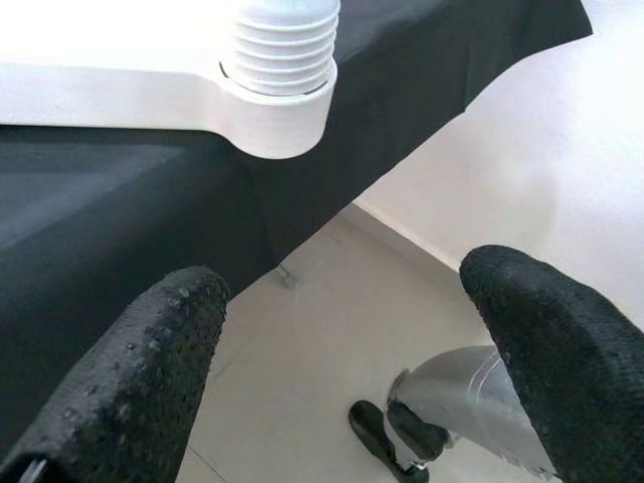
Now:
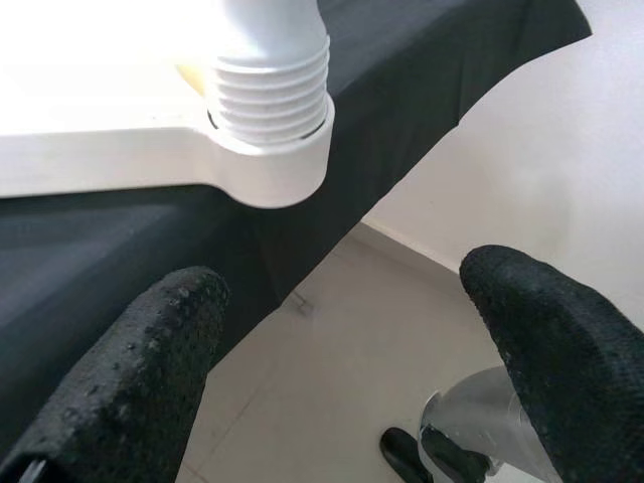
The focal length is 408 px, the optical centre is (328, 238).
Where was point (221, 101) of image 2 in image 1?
[235, 51]
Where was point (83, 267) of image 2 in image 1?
[90, 197]
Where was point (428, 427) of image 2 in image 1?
[394, 400]
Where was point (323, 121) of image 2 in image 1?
[326, 81]
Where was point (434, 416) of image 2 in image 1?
[400, 390]
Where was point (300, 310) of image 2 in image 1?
[283, 282]
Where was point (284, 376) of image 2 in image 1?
[263, 344]
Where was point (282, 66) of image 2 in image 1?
[293, 25]
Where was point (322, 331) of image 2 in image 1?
[304, 304]
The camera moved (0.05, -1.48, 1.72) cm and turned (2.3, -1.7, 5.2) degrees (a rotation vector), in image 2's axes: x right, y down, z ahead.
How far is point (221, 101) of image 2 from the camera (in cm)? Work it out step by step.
In image 1: (235, 51)
Lens distortion: small
With the camera's turn undone = (235, 51) rotated by (-2.3, 1.7, -5.2) degrees = (234, 80)
Shift in y = 80 − 101 = -21 px
Pixels from centre = 80 − 238 = -158 px
Depth = (focal length × move down − pixels from centre × move ahead) ÷ shift = (408 × (-1.48) − (-158) × 1.72) ÷ (-21) = (-603.84 − (-271.76)) ÷ (-21) = -332.08 ÷ (-21) = 15.8 cm
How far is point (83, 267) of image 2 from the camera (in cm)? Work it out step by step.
In image 1: (90, 197)
Lens distortion: small
With the camera's turn undone = (90, 197) rotated by (-2.3, 1.7, -5.2) degrees = (104, 235)
Shift in y = 235 − 267 = -32 px
Pixels from centre = 235 − 238 = -3 px
Depth = (focal length × move down − pixels from centre × move ahead) ÷ shift = (408 × (-1.48) − (-3) × 1.72) ÷ (-32) = (-603.84 − (-5.16)) ÷ (-32) = -598.68 ÷ (-32) = 18.7 cm
